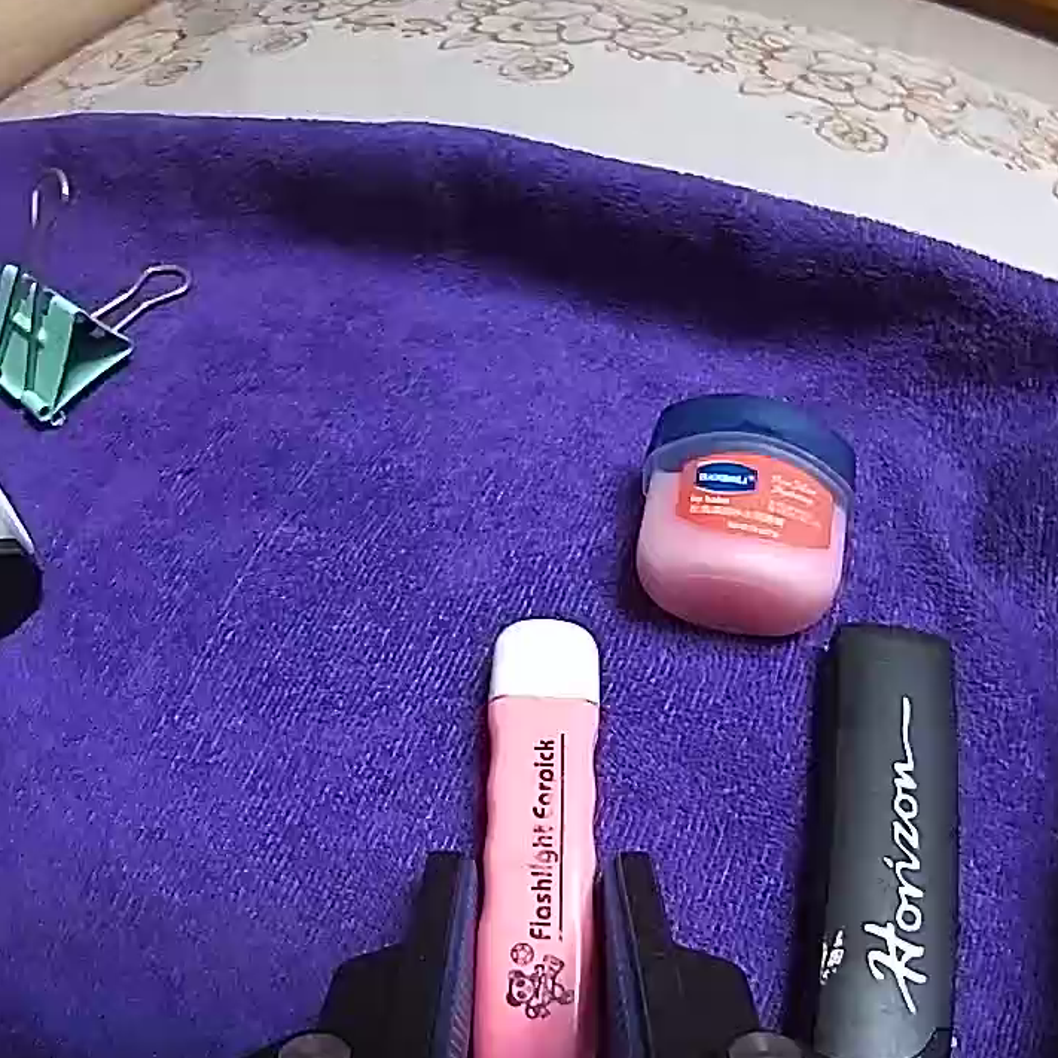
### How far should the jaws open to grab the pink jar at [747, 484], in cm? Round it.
~3 cm

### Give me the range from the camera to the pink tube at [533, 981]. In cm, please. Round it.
~11 cm

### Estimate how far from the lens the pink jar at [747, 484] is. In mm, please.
~142 mm

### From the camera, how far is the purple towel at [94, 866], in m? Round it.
~0.13 m

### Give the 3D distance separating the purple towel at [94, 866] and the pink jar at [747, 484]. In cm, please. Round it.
~12 cm

